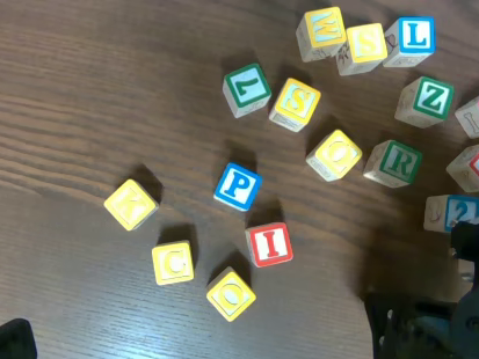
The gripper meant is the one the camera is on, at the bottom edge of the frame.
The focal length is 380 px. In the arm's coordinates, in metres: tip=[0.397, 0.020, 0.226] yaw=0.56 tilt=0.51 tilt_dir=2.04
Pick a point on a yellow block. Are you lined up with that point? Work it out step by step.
Yellow block: at (171, 255)
Where the gripper would land: (197, 261)
Offset right in the picture ≈ -0.022 m
Offset up in the picture ≈ 0.008 m
Picture right, in the arm's axes = (cos(yaw), sin(yaw)) = (cos(0.56), sin(0.56)) = (0.847, 0.531)
Picture up, in the arm's axes = (-sin(yaw), cos(yaw)) = (-0.531, 0.847)
Move = offset right × picture right + offset up × picture up = -0.022 × (0.847, 0.531) + 0.008 × (-0.531, 0.847) = (-0.023, -0.005) m
Target = tip + move = (0.397, 0.020) + (-0.023, -0.005) = (0.374, 0.015) m
Length of the move = √((-0.023)² + (-0.005)²) = 0.024 m
Lined up (within 0.02 m)? 0.024 ≥ 0.02, so no
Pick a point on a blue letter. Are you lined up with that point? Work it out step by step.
Blue letter: at (240, 181)
Where the gripper would land: (197, 261)
Offset right in the picture ≈ 0.032 m
Offset up in the picture ≈ 0.067 m
Picture right, in the arm's axes = (cos(yaw), sin(yaw)) = (cos(0.56), sin(0.56)) = (0.847, 0.531)
Picture up, in the arm's axes = (-sin(yaw), cos(yaw)) = (-0.531, 0.847)
Move = offset right × picture right + offset up × picture up = 0.032 × (0.847, 0.531) + 0.067 × (-0.531, 0.847) = (-0.008, 0.074) m
Target = tip + move = (0.397, 0.020) + (-0.008, 0.074) = (0.389, 0.094) m
Length of the move = √((-0.008)² + 0.074²) = 0.074 m
Lined up (within 0.02 m)? 0.074 ≥ 0.02, so no
